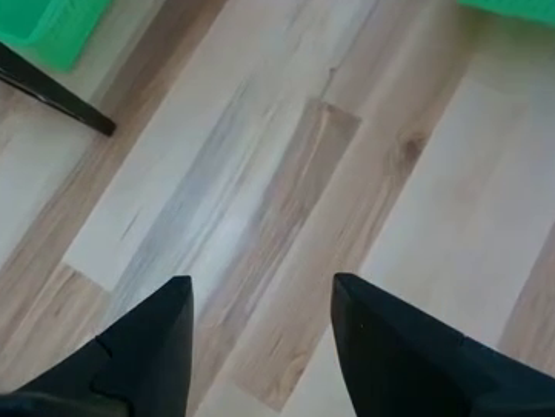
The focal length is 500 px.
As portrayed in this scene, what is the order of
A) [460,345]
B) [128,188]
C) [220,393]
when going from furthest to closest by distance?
1. [128,188]
2. [220,393]
3. [460,345]

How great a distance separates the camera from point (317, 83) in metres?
0.355

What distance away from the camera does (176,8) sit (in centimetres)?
37.5

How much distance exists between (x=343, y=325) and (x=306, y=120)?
0.263 metres

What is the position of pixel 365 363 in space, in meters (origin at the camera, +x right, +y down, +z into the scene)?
(0.015, 0.027, 0.090)

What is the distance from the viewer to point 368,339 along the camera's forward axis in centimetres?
8.8

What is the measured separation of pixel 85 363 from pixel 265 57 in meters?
0.326

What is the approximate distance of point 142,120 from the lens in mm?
353

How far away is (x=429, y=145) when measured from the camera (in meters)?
0.342

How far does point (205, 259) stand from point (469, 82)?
8.39 inches

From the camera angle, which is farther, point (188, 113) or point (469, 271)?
point (188, 113)

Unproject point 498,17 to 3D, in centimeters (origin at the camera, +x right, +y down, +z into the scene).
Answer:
(15.1, -13.1, 36.3)

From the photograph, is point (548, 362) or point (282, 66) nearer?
point (548, 362)

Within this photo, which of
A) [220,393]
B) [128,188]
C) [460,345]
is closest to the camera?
[460,345]

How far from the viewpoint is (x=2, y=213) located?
33.9 centimetres

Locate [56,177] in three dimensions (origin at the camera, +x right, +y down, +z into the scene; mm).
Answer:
(-161, -22, 344)

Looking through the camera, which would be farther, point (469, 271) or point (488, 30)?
point (488, 30)

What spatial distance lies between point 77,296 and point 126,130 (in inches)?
4.83

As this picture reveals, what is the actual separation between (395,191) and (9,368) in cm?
28.1

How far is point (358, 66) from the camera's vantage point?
0.358 meters

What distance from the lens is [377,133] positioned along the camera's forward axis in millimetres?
345

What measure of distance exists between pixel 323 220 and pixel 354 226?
0.065 feet

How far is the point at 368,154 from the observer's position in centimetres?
34.1
